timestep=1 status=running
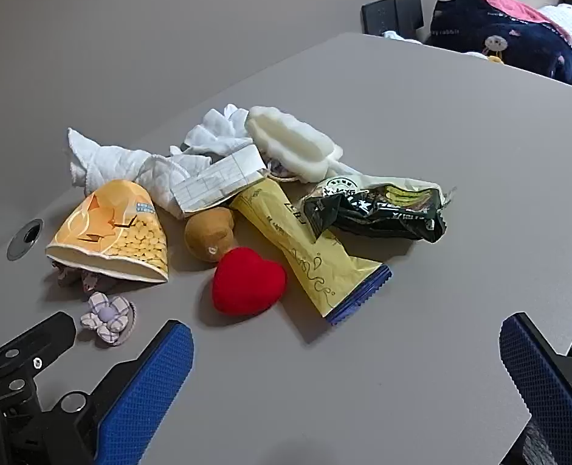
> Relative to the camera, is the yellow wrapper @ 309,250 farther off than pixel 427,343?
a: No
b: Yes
b
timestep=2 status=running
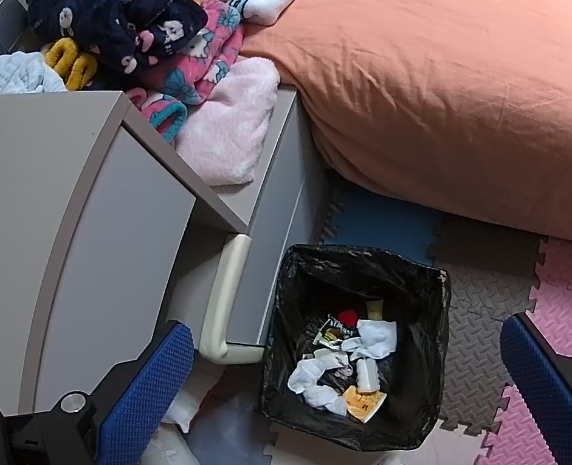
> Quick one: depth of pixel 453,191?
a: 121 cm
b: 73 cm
b
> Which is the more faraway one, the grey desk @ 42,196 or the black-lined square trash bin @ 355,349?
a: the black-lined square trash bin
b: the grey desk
a
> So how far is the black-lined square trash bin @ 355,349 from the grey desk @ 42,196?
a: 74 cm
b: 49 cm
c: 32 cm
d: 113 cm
a
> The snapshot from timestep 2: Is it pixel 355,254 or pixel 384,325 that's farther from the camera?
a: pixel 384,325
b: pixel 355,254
a
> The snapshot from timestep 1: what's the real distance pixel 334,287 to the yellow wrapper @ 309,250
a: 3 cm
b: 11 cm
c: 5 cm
a
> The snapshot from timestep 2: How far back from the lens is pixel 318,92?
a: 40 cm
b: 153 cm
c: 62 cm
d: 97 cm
c
